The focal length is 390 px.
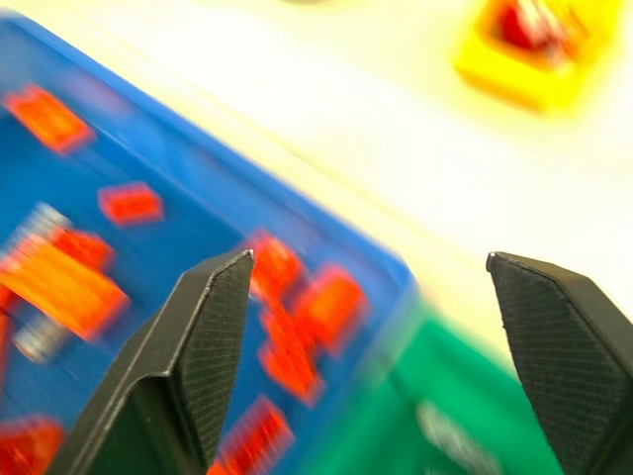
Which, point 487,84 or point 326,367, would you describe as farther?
point 487,84

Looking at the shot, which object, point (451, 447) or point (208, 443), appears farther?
point (451, 447)

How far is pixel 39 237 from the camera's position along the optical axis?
23.8 centimetres

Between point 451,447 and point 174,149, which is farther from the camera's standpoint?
point 174,149

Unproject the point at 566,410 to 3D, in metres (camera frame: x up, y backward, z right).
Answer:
(-0.031, -0.070, 0.046)

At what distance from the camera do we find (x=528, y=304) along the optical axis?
0.082m

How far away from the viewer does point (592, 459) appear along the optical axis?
63mm

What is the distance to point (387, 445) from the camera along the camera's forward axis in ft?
0.608

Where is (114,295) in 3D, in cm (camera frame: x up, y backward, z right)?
(-3.3, -21.9, -11.1)

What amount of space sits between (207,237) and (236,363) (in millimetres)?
177

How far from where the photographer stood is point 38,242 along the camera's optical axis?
23.1cm

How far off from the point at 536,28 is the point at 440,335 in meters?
0.322

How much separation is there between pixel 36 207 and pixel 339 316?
0.695ft

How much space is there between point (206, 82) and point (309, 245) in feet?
0.676

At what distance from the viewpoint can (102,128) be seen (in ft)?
0.961

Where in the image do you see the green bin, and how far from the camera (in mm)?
[425,426], 191 mm

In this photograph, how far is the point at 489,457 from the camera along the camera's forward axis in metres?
0.179

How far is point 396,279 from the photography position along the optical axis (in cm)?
20.0
